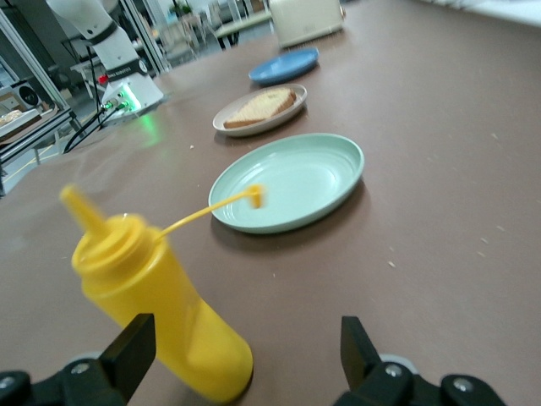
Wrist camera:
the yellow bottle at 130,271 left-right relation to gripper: Left
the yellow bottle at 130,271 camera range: 147 millimetres
